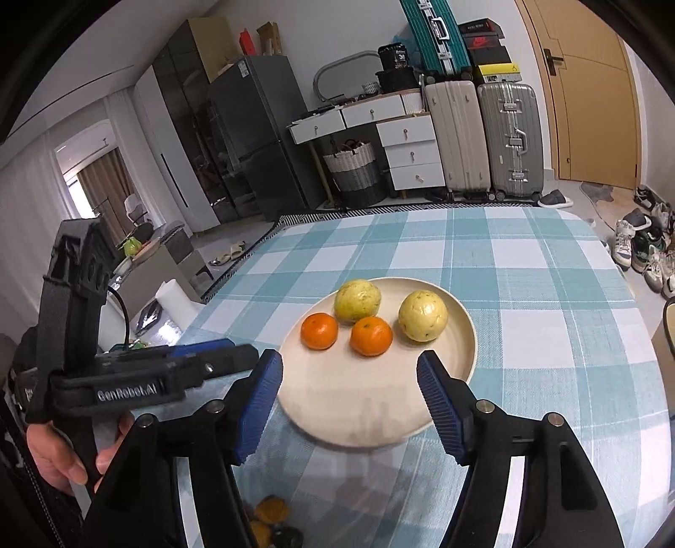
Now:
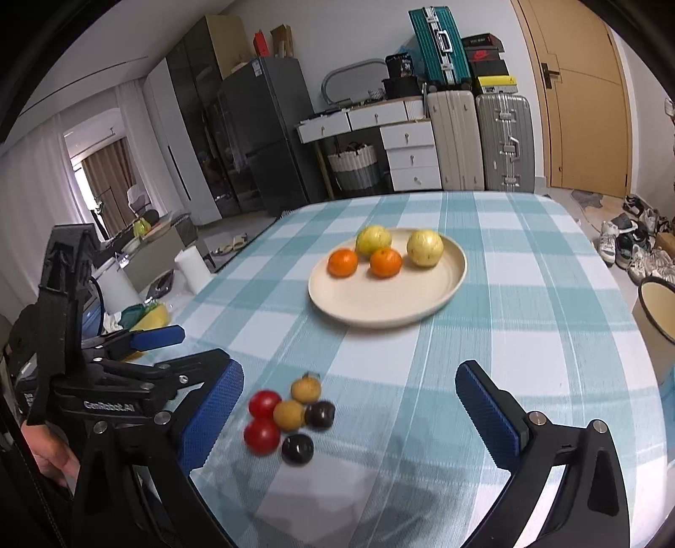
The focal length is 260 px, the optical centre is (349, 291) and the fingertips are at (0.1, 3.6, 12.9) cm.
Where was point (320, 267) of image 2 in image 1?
[293, 335]
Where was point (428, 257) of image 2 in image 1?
[426, 334]
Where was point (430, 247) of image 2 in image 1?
[428, 323]
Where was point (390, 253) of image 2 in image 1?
[376, 326]
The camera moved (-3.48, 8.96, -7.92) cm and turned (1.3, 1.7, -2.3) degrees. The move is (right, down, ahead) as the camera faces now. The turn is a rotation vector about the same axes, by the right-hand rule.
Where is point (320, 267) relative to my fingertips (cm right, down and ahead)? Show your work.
Same point in image 1: (293, 335)
Lens distortion: small
Without the rotation = (293, 335) rotated by (-1.3, -1.7, 2.3) degrees = (283, 339)
Parallax in y = 339 - 267 = 72 px
Pixels from centre = 339 - 291 = 48 px
Depth = (focal length * move down - pixels from centre * move ahead) / parallax = (260 * 8.96 - 48 * (-7.92)) / 72 = (2329.6 - (-380.16)) / 72 = 2709.76 / 72 = 37.6 cm
Right of the camera = (x - centre x) * depth / focal length = (320 - 349) * 37.6 / 260 = -4.2 cm
Down from the camera = (y - centre y) * depth / focal length = (267 - 291) * 37.6 / 260 = -3.5 cm
Offset = (right, down, depth) - fingertips = (-4.2, -3.5, 37.6) - (0.1, 3.6, 12.9) = (-4.3, -7.1, 24.7) cm
Between the fingers? no
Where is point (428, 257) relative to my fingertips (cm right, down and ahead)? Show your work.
Same point in image 1: (426, 334)
Lens distortion: small
Without the rotation = (426, 334) rotated by (-1.3, -1.7, 2.3) degrees = (416, 343)
Parallax in y = 343 - 257 = 86 px
Pixels from centre = 343 - 291 = 52 px
Depth = (focal length * move down - pixels from centre * move ahead) / parallax = (260 * 8.96 - 52 * (-7.92)) / 86 = (2329.6 - (-411.84)) / 86 = 2741.44 / 86 = 31.9 cm
Right of the camera ~ 10.1 cm
Down from the camera ~ -4.4 cm
Offset = (right, down, depth) - fingertips = (10.1, -4.4, 31.9) - (0.1, 3.6, 12.9) = (10.0, -8.0, 19.0) cm
Between the fingers? no
